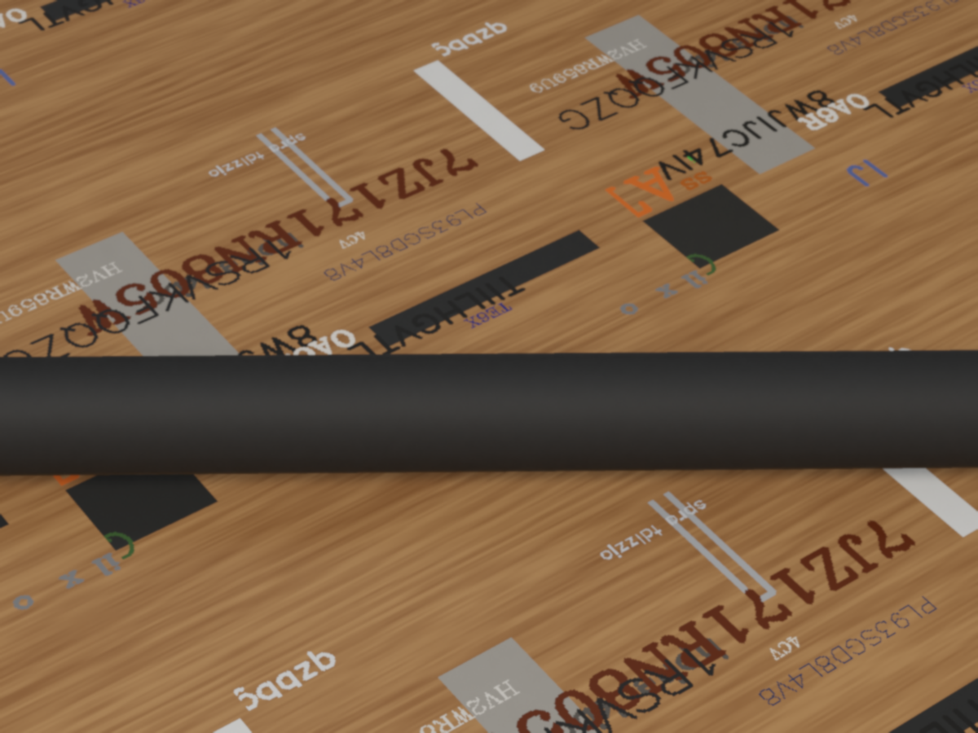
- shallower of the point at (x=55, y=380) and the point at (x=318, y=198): The point at (x=55, y=380)
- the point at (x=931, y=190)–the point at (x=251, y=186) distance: 16.4 centimeters
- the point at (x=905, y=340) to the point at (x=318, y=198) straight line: 14.4 centimeters
